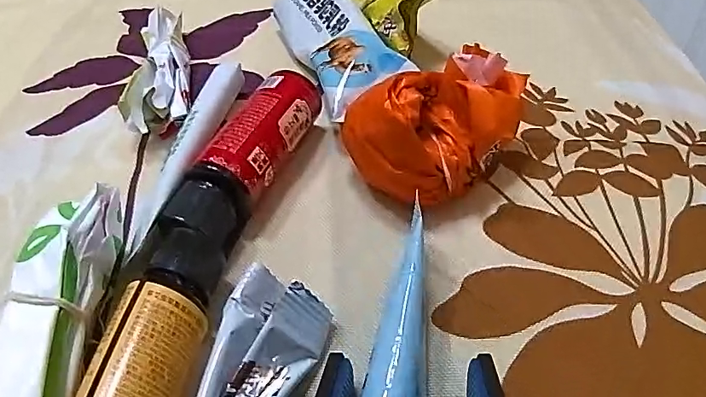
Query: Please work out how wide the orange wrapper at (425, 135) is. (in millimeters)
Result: Around 47 millimeters, I'd say.
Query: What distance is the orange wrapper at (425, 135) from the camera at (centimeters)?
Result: That's 15.2 centimeters.
